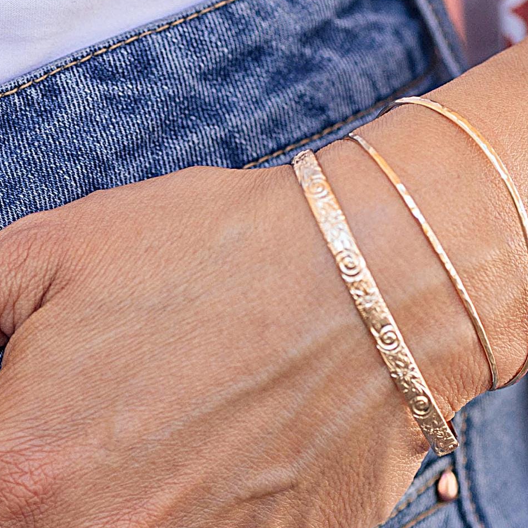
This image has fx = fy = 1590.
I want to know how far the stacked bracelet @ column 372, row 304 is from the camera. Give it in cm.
29.0 cm
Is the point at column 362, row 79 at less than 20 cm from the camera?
Nope
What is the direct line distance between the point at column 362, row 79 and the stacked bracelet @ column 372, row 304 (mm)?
67 mm
